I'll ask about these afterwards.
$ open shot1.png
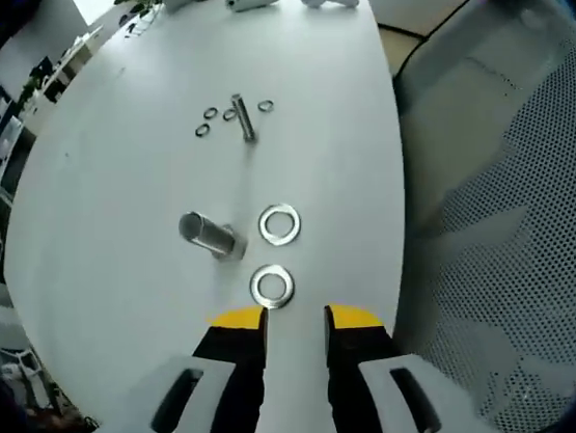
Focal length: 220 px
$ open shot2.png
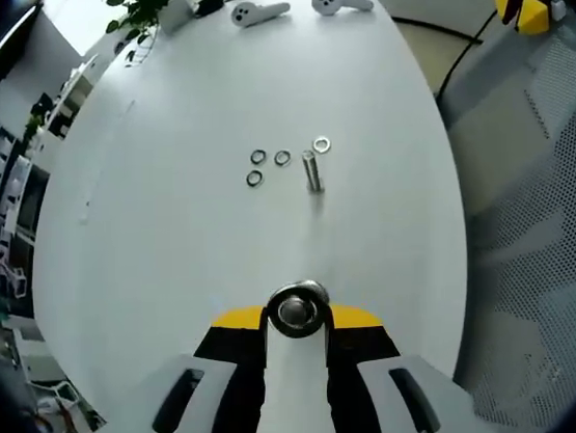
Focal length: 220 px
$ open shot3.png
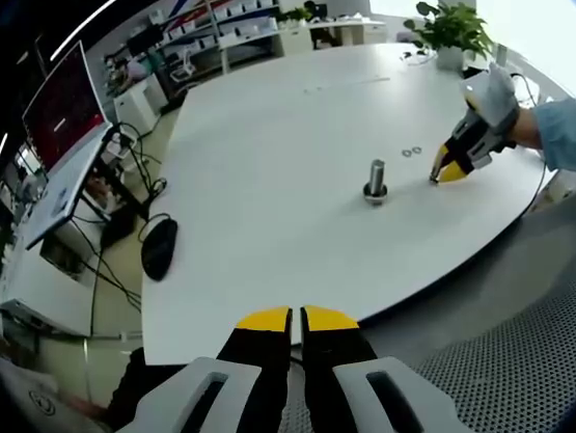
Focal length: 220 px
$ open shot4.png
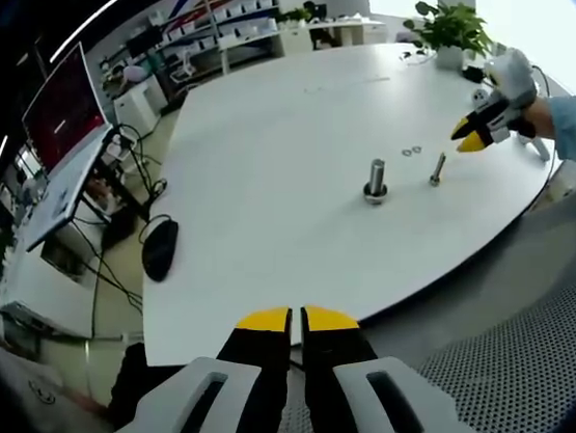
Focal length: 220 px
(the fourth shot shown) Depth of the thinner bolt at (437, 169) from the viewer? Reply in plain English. The distance from the camera to the thinner bolt at (437, 169) comes out to 28.5 cm.
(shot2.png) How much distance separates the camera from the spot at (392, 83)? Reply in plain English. The photo places the spot at (392, 83) at a depth of 22.7 cm.
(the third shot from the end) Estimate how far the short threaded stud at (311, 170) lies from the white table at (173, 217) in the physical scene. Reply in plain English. Measured point to point, the white table at (173, 217) and the short threaded stud at (311, 170) are 17.5 cm apart.
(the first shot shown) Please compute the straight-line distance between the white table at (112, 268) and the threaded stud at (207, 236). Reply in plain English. A straight line from the white table at (112, 268) to the threaded stud at (207, 236) would be 16.9 cm long.
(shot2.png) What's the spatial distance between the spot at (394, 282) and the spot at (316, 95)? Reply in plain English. Straight-line distance, the spot at (394, 282) to the spot at (316, 95): 23.1 cm.
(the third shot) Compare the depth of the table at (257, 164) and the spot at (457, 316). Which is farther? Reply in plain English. Between the table at (257, 164) and the spot at (457, 316), the one lying at greater depth is the table at (257, 164).
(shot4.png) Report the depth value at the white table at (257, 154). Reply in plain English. The depth of the white table at (257, 154) is 43.9 cm.
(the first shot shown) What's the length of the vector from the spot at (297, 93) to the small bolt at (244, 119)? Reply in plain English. The distance of the spot at (297, 93) from the small bolt at (244, 119) is about 9.1 cm.
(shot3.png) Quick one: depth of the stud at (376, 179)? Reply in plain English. The stud at (376, 179) lies at roughly 27.6 cm from the camera.
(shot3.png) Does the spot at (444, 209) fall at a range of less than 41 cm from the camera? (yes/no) yes
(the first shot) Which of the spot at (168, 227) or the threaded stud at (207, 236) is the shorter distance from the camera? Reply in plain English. Depth-wise, of the spot at (168, 227) and the threaded stud at (207, 236), the nearer is the threaded stud at (207, 236).
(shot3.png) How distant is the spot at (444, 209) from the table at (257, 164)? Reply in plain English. In the real scene, the table at (257, 164) and the spot at (444, 209) are separated by 34.3 cm, point to point.
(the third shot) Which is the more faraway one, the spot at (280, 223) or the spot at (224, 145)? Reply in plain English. Of the pair the spot at (280, 223) and the spot at (224, 145), the one farther out is the spot at (224, 145).
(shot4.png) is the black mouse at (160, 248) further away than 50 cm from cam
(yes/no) no
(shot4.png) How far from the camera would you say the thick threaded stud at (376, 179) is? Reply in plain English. The range from the camera to the thick threaded stud at (376, 179) is 27.7 cm.
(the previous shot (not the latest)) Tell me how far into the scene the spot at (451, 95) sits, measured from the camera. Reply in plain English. The spot at (451, 95) is at a depth of 47.6 cm.
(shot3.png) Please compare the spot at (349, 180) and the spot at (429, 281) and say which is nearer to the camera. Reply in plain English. Out of the spot at (349, 180) and the spot at (429, 281), closest to the camera is the spot at (429, 281).
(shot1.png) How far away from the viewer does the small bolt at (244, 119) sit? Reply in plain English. The small bolt at (244, 119) lies at roughly 18.1 cm from the camera.
